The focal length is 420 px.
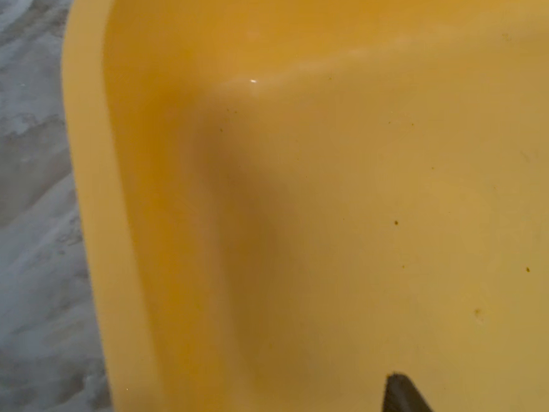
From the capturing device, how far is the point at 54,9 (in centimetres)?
15.4

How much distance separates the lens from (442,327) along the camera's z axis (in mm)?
137

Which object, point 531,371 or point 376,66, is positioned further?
point 376,66

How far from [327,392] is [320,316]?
0.02 m

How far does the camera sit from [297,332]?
5.19 inches

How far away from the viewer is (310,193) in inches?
5.68

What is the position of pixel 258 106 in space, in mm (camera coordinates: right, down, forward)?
(-6, -34, 149)

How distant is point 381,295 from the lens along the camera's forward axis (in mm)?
138

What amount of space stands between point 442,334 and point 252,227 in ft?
0.22

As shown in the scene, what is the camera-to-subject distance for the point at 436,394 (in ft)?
0.43

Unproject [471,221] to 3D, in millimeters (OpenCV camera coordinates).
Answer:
(68, 5, 149)

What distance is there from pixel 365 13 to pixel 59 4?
11.6 centimetres

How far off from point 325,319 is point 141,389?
7.3cm

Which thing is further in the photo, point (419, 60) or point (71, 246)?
point (419, 60)

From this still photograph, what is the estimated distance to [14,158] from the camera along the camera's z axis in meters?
0.14

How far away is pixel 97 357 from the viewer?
0.13 metres

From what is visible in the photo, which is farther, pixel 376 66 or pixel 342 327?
pixel 376 66

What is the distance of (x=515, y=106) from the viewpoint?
162mm

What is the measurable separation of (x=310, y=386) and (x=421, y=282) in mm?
47

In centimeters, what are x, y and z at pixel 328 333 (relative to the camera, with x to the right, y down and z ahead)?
(1.6, 3.6, 13.3)

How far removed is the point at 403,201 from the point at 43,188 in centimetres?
12.2
